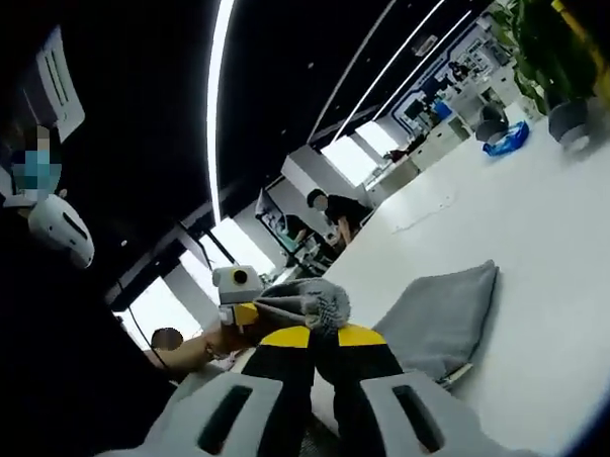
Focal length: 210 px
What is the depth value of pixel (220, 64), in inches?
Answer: 53.5 inches
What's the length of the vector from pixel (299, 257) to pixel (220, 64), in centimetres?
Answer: 229.8 centimetres
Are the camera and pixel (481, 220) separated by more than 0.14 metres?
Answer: yes
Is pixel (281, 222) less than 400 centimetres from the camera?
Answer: yes
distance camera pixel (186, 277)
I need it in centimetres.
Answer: 428.0 centimetres
